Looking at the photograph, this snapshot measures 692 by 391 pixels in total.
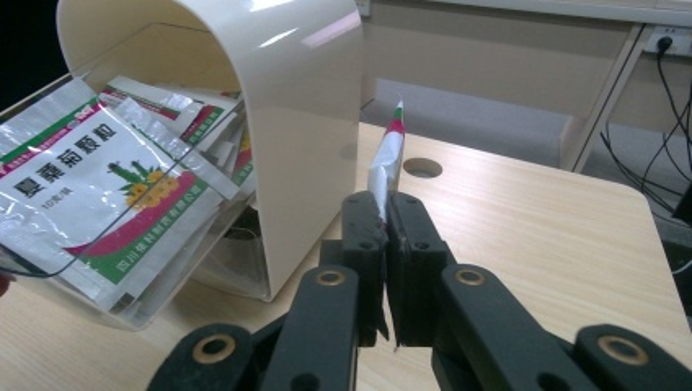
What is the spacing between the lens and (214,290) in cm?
28.2

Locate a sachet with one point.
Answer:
[389, 153]

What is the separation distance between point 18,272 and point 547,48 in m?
1.527

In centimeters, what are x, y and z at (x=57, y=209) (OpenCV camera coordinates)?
(-11.4, 0.6, 14.0)

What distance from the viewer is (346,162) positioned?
320 mm

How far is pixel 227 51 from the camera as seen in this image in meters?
0.154

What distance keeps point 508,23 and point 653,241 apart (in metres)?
1.183

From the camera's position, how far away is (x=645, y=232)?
35.6cm

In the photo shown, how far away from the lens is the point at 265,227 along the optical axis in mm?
214

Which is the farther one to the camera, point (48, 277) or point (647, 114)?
point (647, 114)

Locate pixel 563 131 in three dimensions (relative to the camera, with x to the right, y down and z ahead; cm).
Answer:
(109.7, -32.3, 177.1)

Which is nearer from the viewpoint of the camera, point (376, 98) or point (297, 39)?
point (297, 39)

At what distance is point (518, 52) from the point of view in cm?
131.3

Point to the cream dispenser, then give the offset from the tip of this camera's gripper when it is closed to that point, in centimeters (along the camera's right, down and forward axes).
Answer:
(270, 123), offset (-4.8, -4.5, 7.5)

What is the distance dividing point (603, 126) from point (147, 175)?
1595 mm

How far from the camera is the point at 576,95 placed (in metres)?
1.314

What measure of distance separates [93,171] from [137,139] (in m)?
0.024

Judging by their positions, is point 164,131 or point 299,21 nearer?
point 164,131

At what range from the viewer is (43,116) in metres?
0.148
